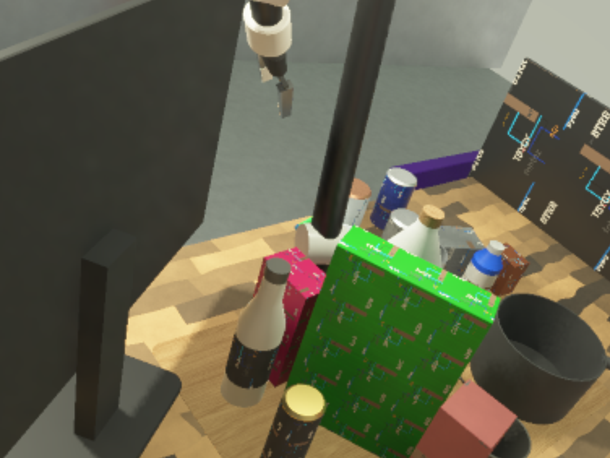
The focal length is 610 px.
### So how far away from us is the bottle at column 485, row 267 in this picture?
Options: 194.1 centimetres | 36.8 centimetres | 111.5 centimetres | 64.0 centimetres
111.5 centimetres

### Find the distance between point column 137, row 366 and the camera.
Options: 84.5 centimetres | 43.2 centimetres
84.5 centimetres

### Depth to the pot at column 554, row 351, please.
Options: 106.3 centimetres | 48.7 centimetres
106.3 centimetres

